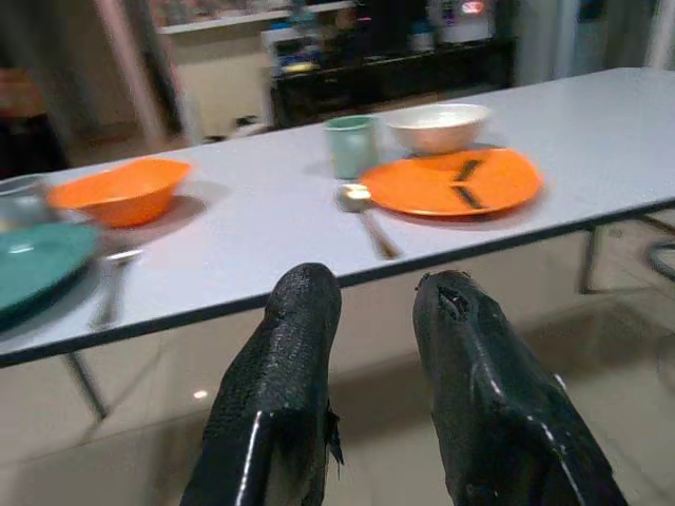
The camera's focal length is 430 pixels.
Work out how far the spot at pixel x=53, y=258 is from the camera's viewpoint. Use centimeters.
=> 48.8 cm
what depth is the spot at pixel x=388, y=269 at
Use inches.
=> 16.7 in
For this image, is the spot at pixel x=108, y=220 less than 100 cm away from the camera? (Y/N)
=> Y
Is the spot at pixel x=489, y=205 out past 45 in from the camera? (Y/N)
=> N
